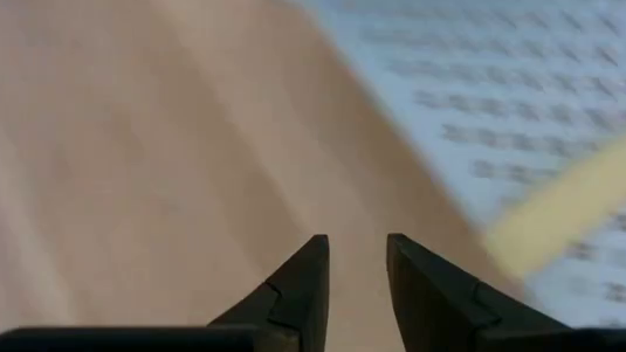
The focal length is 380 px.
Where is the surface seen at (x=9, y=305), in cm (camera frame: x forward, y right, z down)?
(32.9, -26.3, 11.3)

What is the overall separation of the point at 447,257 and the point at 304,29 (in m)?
0.202

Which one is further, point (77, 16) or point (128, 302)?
point (77, 16)

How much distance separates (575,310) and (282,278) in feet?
0.314

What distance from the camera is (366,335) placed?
10.31 inches

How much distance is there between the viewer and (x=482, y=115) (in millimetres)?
132

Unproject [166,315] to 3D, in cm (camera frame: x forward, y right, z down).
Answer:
(29.7, -11.5, 10.9)

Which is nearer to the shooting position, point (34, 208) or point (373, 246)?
point (373, 246)

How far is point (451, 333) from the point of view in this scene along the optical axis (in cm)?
6.3

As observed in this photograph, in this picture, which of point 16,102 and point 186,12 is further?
point 16,102

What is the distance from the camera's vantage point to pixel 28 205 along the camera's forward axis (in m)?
0.337

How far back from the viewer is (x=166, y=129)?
1.036 ft

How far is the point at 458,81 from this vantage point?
0.136m

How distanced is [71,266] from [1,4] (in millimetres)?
264

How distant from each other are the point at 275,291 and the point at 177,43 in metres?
0.305

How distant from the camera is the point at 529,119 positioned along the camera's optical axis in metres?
0.129

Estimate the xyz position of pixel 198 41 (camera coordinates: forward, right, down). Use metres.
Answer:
(0.319, -0.095, -0.112)

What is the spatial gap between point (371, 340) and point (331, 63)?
0.672 feet

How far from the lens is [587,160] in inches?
4.77

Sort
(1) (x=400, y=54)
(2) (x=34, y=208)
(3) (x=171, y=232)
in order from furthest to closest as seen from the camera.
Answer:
(2) (x=34, y=208), (3) (x=171, y=232), (1) (x=400, y=54)

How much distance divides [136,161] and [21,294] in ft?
0.509

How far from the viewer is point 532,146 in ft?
0.415

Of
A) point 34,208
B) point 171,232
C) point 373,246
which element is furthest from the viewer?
point 34,208
